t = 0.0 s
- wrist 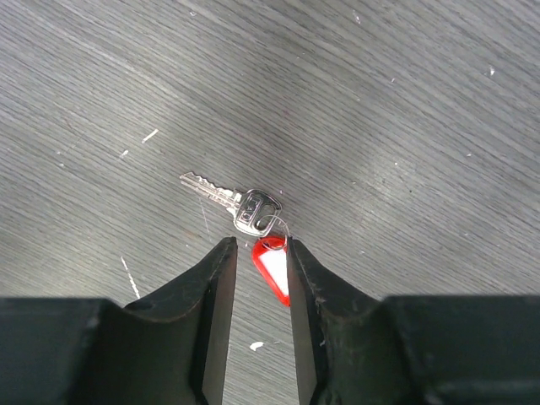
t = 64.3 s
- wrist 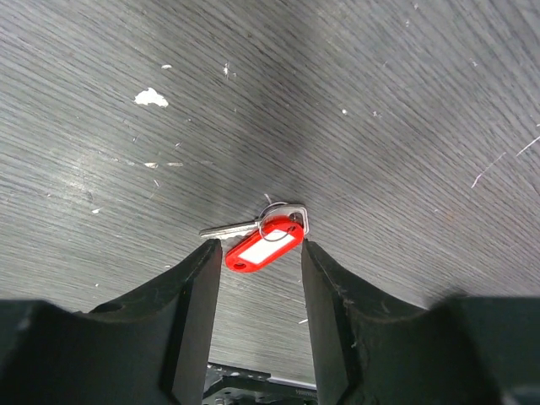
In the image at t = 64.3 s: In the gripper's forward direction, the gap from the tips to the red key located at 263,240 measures 0.9cm.
